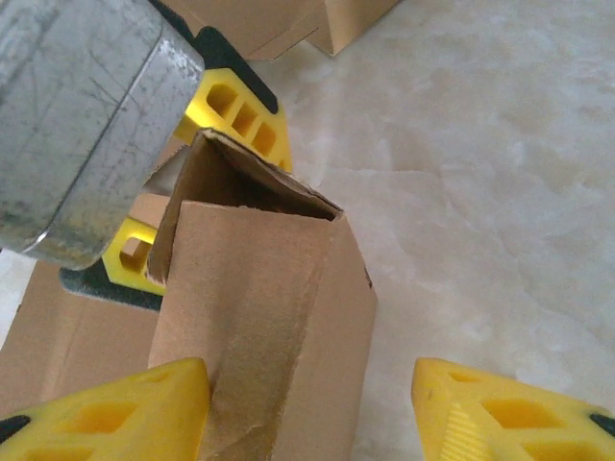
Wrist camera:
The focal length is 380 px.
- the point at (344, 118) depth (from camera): 27.9 centimetres
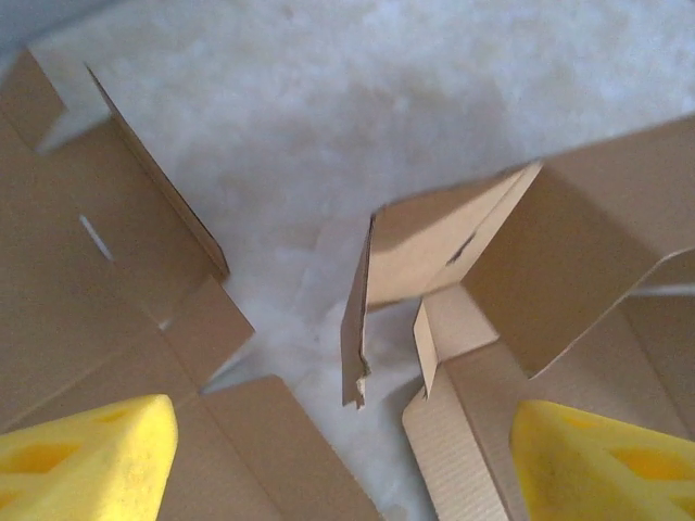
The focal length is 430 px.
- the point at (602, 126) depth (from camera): 37.4 centimetres
